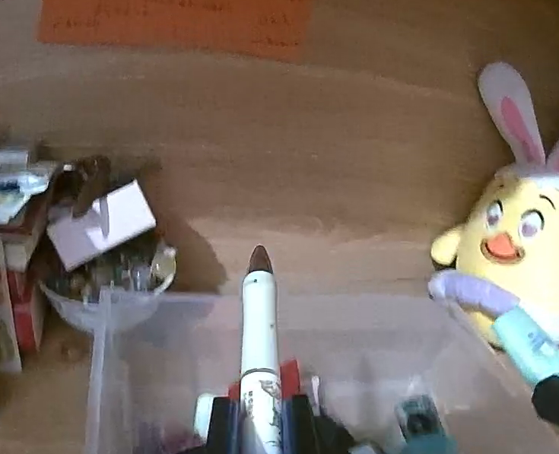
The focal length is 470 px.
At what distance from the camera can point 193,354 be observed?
30.3 cm

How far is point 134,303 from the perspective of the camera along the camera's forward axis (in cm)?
27.3

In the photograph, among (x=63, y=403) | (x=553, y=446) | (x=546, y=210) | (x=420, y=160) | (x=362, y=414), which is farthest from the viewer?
(x=420, y=160)

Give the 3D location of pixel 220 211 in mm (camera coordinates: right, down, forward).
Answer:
(-51, -14, 410)

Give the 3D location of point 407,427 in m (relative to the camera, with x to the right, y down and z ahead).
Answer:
(0.080, 0.121, 0.261)

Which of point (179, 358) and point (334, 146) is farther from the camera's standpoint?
point (334, 146)

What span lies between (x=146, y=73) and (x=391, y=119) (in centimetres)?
21.9

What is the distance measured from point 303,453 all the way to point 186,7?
0.326 m

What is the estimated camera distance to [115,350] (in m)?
0.277

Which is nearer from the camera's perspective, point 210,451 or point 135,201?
point 210,451

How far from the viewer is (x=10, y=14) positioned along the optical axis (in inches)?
11.05

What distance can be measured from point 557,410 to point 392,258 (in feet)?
1.139

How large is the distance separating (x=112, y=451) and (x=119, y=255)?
165 mm

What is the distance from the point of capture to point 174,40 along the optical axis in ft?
1.091

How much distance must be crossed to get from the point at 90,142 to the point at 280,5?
0.604ft

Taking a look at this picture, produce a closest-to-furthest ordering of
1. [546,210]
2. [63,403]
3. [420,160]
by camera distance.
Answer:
[63,403], [546,210], [420,160]

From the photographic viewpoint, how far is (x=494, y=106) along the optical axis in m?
0.418

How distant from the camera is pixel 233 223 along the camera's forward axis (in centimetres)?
41.8

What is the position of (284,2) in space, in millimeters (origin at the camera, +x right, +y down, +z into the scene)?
(5, -179, 342)

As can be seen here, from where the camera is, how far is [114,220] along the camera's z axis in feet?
1.004

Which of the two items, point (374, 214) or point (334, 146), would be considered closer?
point (334, 146)

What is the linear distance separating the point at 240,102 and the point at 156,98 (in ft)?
0.223

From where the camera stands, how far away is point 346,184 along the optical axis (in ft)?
1.426
